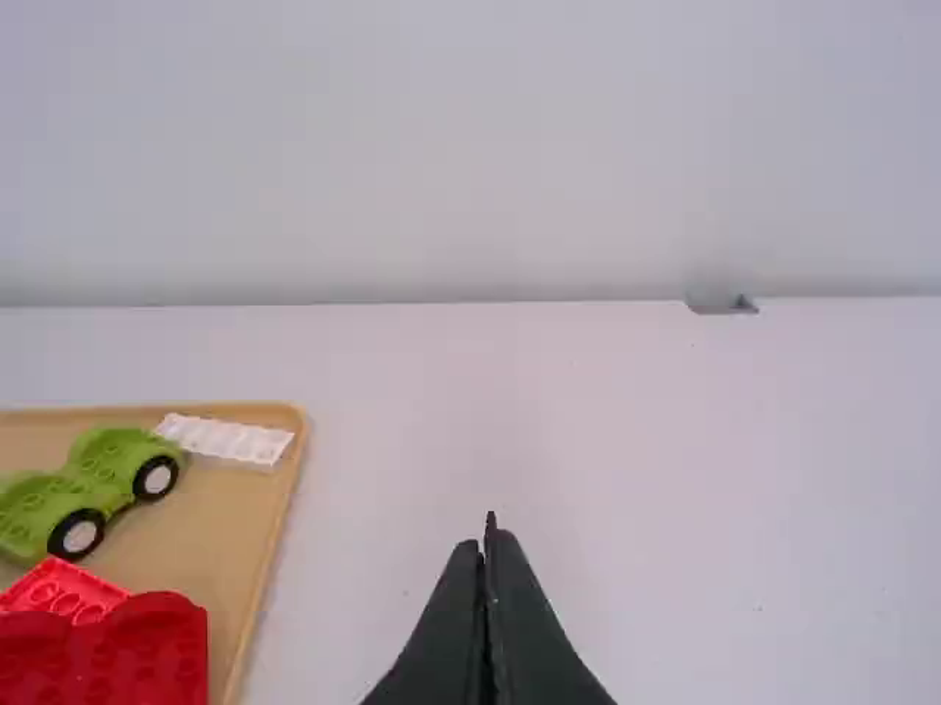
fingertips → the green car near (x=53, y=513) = 311 mm.
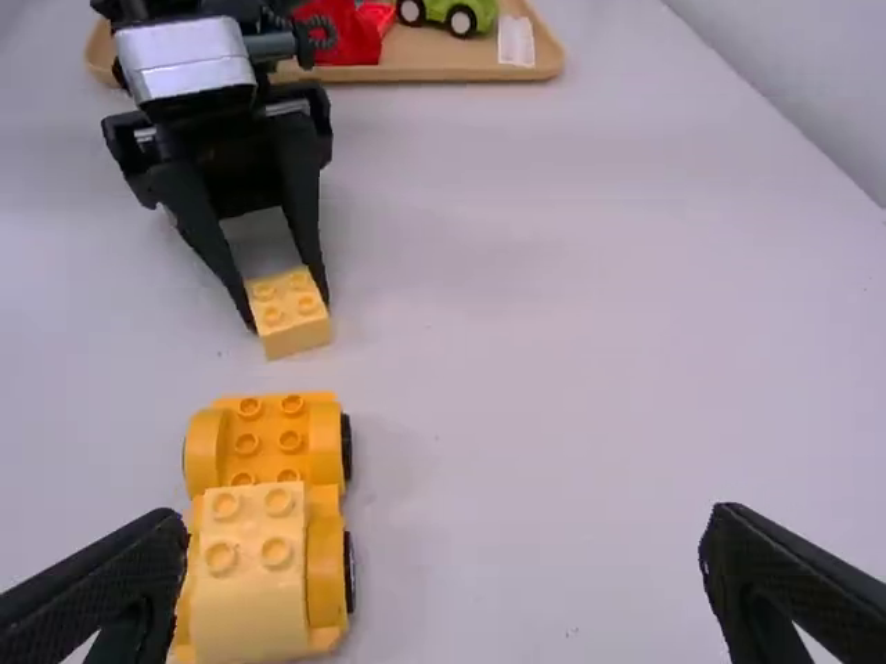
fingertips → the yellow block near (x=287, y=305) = 182 mm.
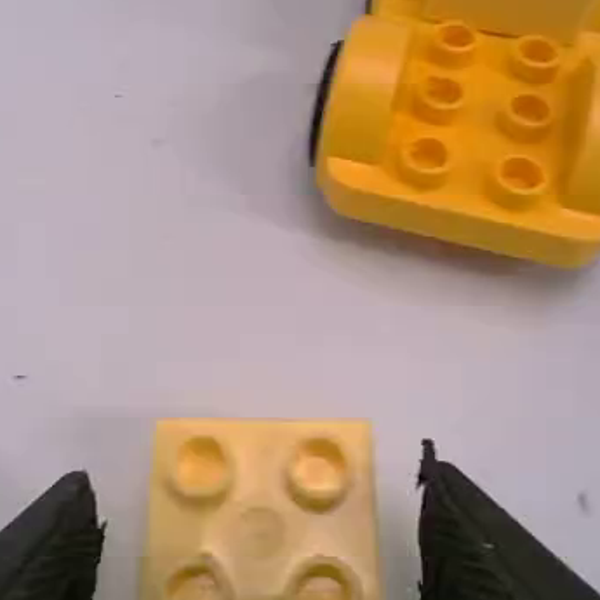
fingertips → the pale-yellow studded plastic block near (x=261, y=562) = 11 mm.
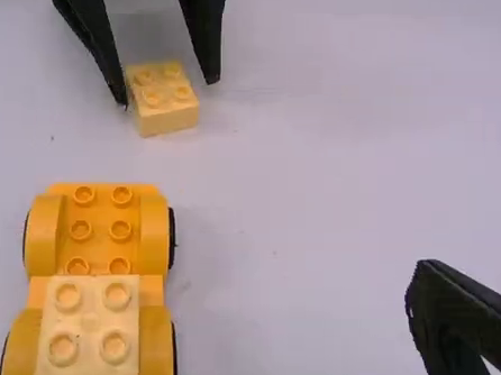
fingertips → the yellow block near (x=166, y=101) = 148 mm.
